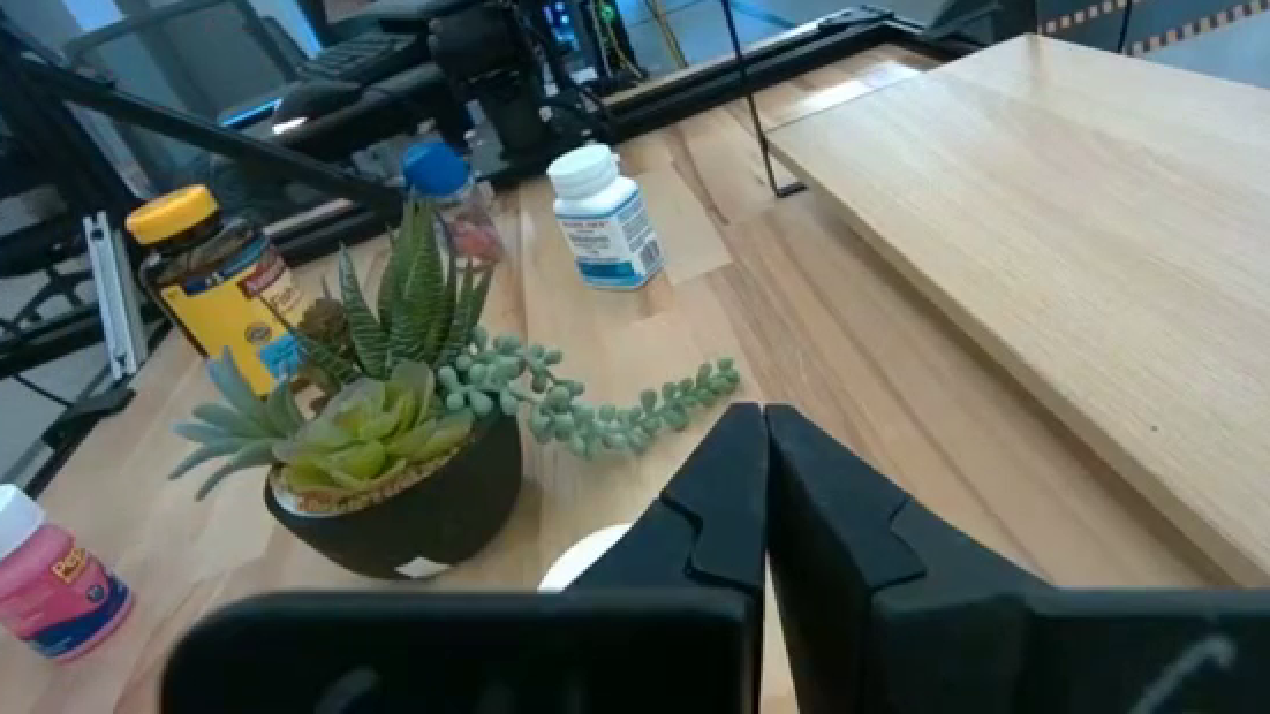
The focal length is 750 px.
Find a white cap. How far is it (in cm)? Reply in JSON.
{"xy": [588, 169], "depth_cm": 43.7}
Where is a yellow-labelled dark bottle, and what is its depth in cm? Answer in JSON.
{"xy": [213, 272], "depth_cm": 44.4}
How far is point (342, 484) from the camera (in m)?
0.26
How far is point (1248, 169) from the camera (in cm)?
30.0
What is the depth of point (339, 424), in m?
0.28
